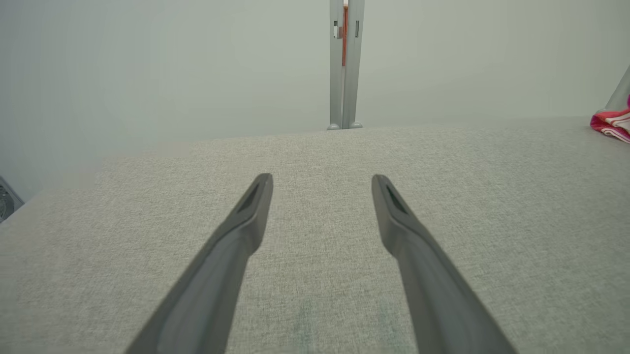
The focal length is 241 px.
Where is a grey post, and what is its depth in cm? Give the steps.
Pixel: (350, 64)
Edges: (329, 64), (359, 64)
Apparent size = 359 - 329 = 30 px
True size ≈ 7.8 cm
Distance = focal length · true size / apparent size = 241 · 7.8 / 30 = 62.7 cm
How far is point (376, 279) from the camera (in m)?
0.166
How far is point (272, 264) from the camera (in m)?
0.178
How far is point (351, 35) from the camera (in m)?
0.583
